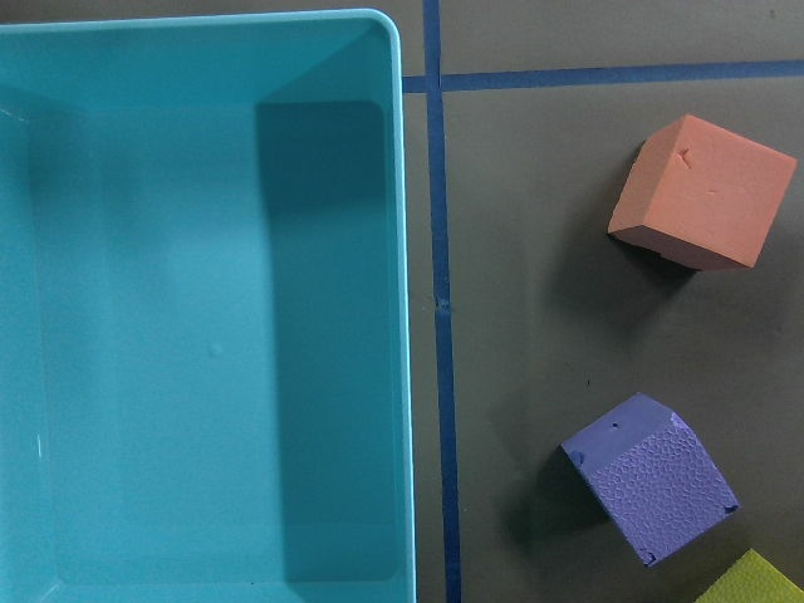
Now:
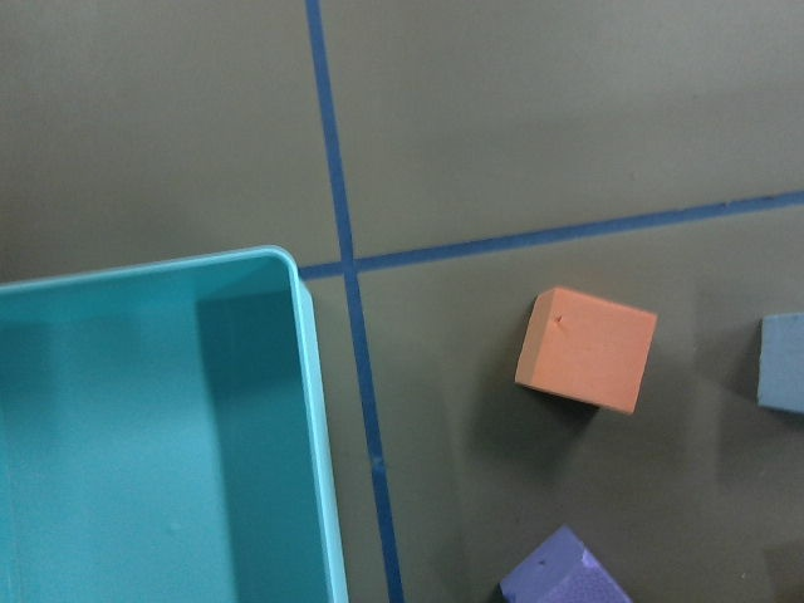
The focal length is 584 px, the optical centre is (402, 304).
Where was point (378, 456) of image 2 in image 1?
[445, 299]
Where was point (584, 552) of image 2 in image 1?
[672, 413]
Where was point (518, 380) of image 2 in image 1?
[613, 229]
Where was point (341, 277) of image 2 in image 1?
[423, 94]
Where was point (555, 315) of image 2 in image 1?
[682, 147]
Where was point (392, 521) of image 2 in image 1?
[452, 371]
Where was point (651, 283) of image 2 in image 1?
[773, 140]
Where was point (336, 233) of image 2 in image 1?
[423, 41]
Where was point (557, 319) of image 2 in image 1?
[682, 152]
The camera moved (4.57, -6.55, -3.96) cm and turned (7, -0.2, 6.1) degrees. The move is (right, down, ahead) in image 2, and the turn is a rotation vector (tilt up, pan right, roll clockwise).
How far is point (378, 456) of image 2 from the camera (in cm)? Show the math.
In image 1: (445, 299)
Lens distortion: small
With the camera's turn undone = (445, 299) rotated by (-7, 0.2, -6.1) degrees = (450, 366)
Disparity in y = 366 − 456 = -90 px
Pixels from centre = 366 − 304 = 62 px
Depth = (focal length × move down − pixels from centre × move ahead) ÷ disparity = (584 × (-6.55) − 62 × (-3.96)) ÷ (-90) = (-3825.2 − (-245.52)) ÷ (-90) = -3579.68 ÷ (-90) = 39.8 cm
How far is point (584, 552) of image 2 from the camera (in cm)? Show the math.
In image 1: (672, 413)
Lens distortion: small
With the camera's turn undone = (672, 413) rotated by (-7, 0.2, -6.1) degrees = (696, 458)
Disparity in x = 696 − 584 = 112 px
Pixels from centre = 696 − 402 = 294 px
Depth = (focal length × move right − pixels from centre × move ahead) ÷ disparity = (584 × 4.57 − 294 × (-3.96)) ÷ 112 = (2668.88 − (-1164.24)) ÷ 112 = 3833.12 ÷ 112 = 34.2 cm
